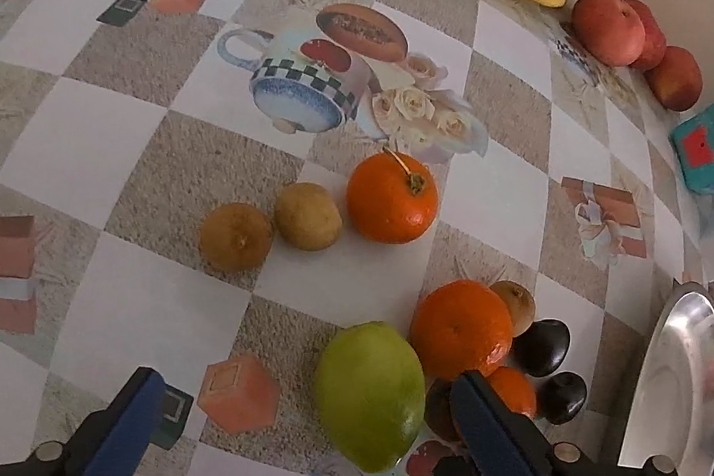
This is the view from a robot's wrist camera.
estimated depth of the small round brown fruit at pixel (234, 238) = 12.8 centimeters.
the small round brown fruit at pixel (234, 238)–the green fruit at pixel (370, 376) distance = 6.3 centimeters.
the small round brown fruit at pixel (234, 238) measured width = 2.5 centimeters.
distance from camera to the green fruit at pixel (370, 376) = 11.7 centimeters.
